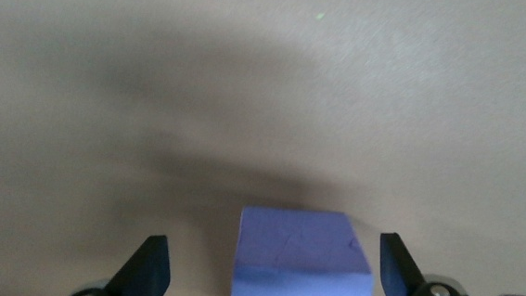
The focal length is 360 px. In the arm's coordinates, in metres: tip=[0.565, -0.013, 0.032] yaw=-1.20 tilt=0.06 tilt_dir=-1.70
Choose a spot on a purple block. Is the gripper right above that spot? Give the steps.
Purple block: pixel (301, 274)
Going straight down, the gripper lands at: (275, 238)
Error right in the image ~ 0.011 m
Error up in the image ~ -0.005 m
Image right, in the arm's axes = (cos(yaw), sin(yaw)) = (cos(-1.20), sin(-1.20)) = (0.362, -0.932)
Image up, in the arm's axes = (-sin(yaw), cos(yaw)) = (0.932, 0.362)
Move = error right * image right + error up * image up = 0.011 * (0.362, -0.932) + (-0.005) * (0.932, 0.362) = (-0.001, -0.012) m
Target = tip + move = (0.565, -0.013) + (-0.001, -0.012) = (0.564, -0.025) m
Distance to move = sqrt((-0.001)**2 + (-0.012)**2) = 0.012 m
Lined up (within 0.02 m)? 0.012 < 0.02, so yes
